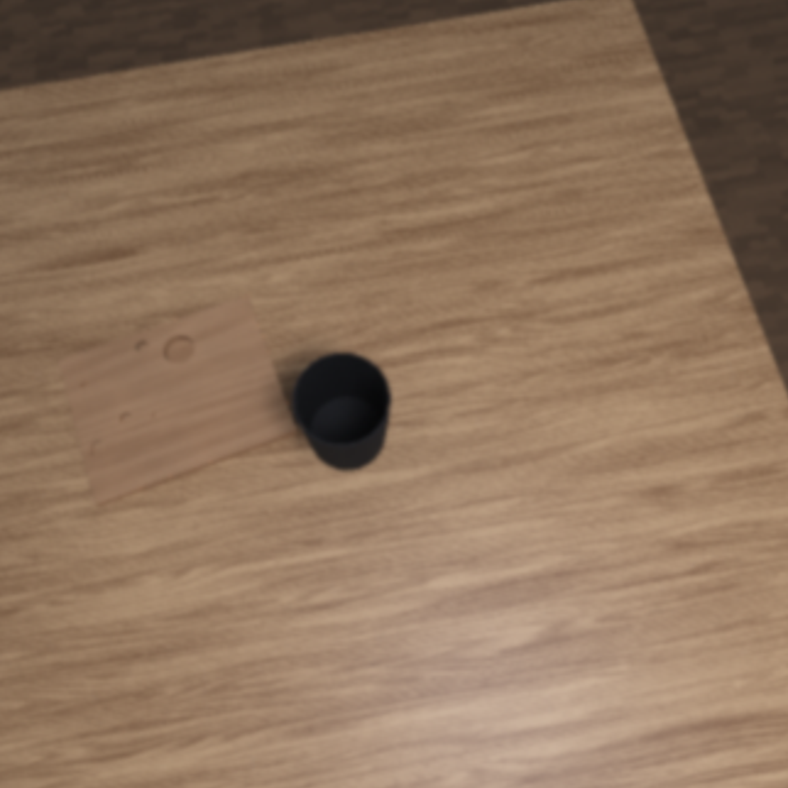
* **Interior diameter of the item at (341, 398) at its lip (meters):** 0.077 m
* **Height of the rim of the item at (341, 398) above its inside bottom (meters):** 0.106 m
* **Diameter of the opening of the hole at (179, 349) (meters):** 0.031 m
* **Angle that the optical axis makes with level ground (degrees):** 72 deg
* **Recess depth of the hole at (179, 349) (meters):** 0.011 m
